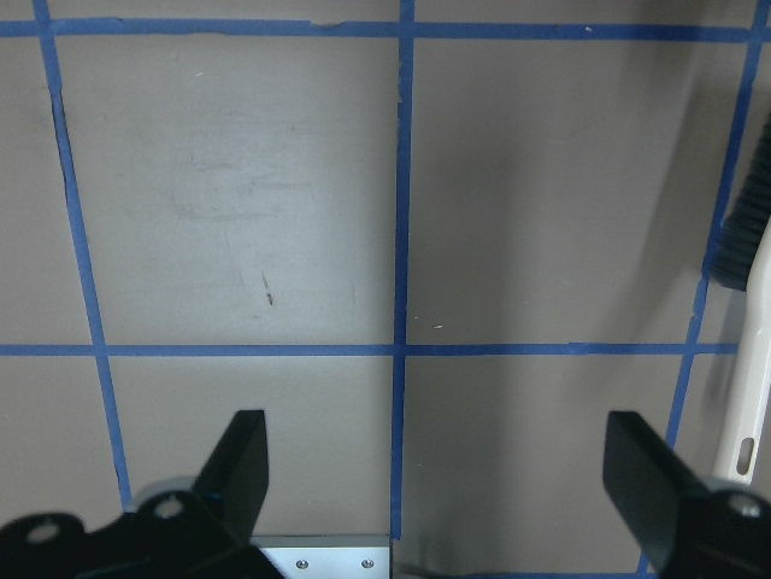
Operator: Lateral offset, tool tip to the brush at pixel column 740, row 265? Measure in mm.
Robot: Roughly 234 mm to the right for the brush at pixel column 740, row 265.
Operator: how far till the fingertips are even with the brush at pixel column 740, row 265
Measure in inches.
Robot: 10.3 in in the pointing direction.
